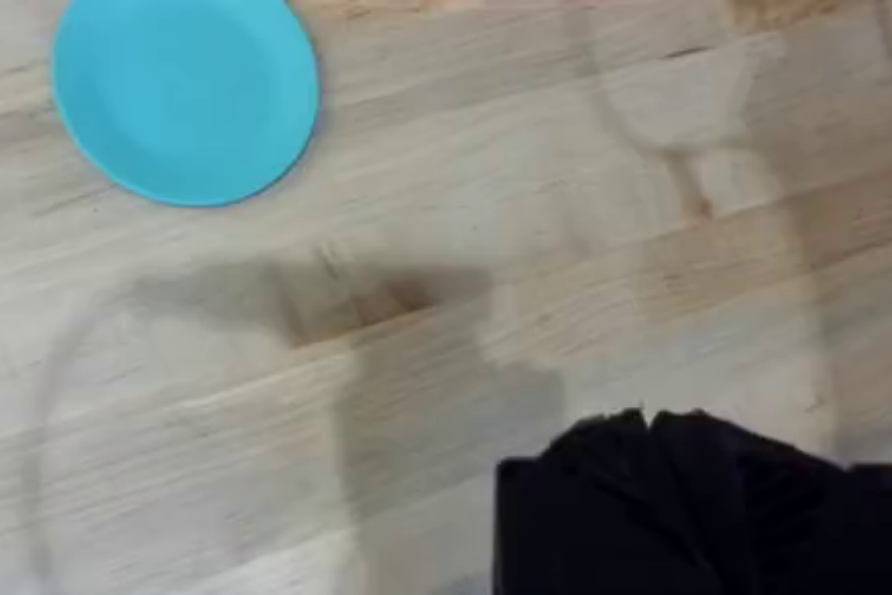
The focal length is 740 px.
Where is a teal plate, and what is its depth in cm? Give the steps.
Position in the image: (184, 92)
Edge pixels: (53, 103), (318, 103)
Size in the image = 318 - 53 = 265 px
Physical size ≈ 11.5 cm
Depth = focal length · physical size / size in the image = 740 · 11.5 / 265 = 32.1 cm
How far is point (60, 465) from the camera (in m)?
0.338
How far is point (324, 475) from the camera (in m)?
0.365
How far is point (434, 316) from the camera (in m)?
0.376
